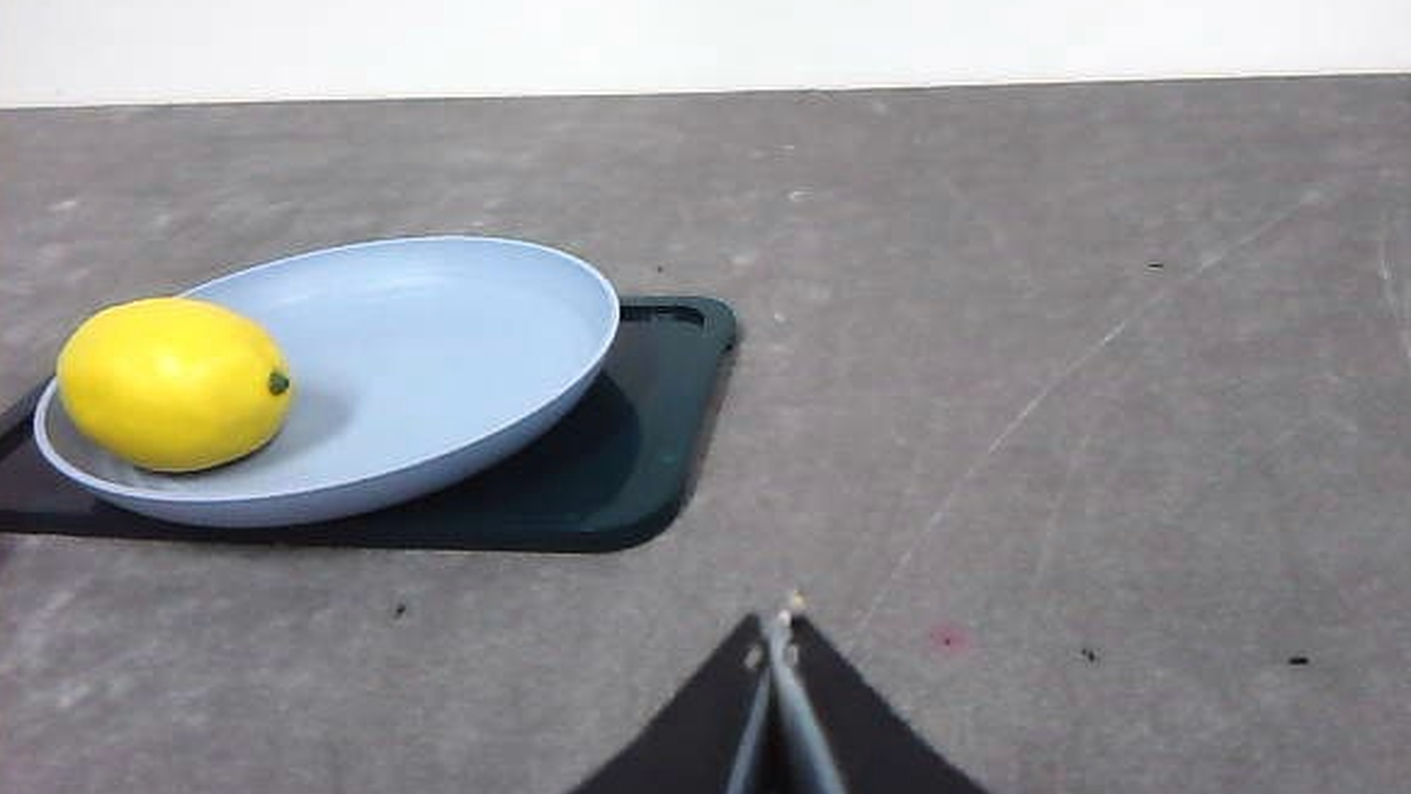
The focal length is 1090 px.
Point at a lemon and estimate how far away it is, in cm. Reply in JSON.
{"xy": [171, 380], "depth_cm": 34.4}
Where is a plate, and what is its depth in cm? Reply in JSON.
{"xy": [440, 348], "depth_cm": 43.7}
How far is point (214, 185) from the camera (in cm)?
65.3
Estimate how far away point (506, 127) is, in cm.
71.8
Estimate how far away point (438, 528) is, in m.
0.34
